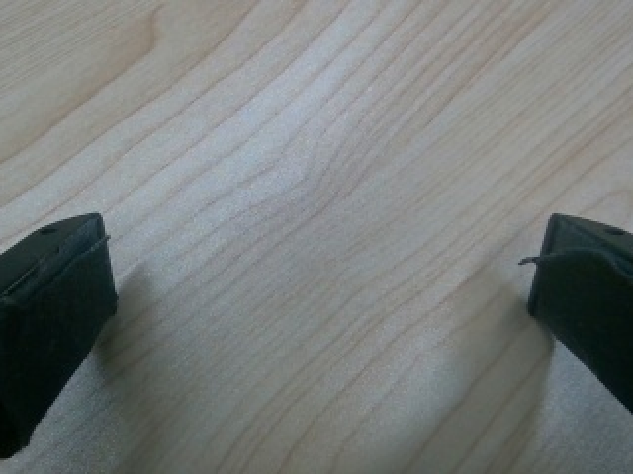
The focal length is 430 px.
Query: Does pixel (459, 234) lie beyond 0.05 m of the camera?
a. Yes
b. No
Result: a.
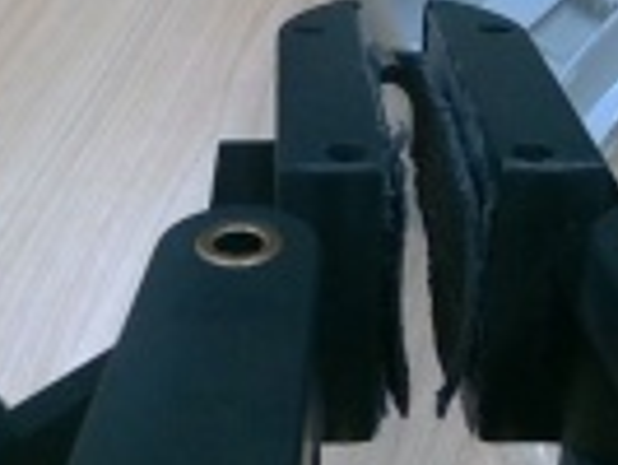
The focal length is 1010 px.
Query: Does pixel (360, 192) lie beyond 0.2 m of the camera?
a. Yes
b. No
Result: b.
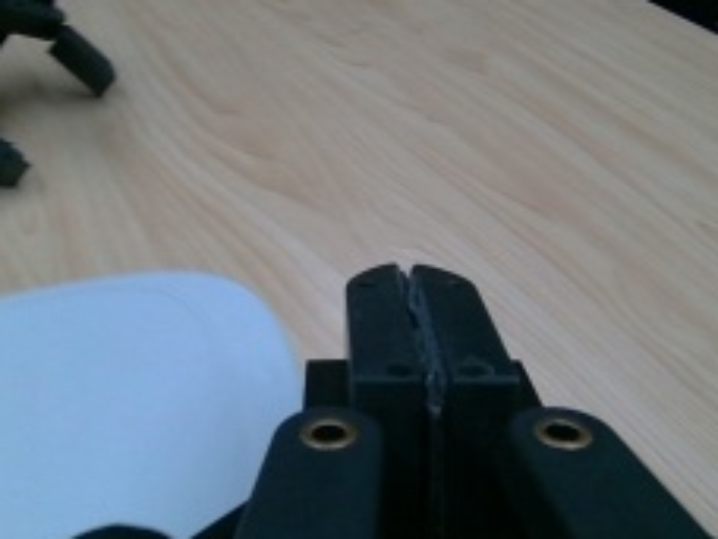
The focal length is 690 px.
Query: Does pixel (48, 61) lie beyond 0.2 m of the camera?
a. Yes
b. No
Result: a.
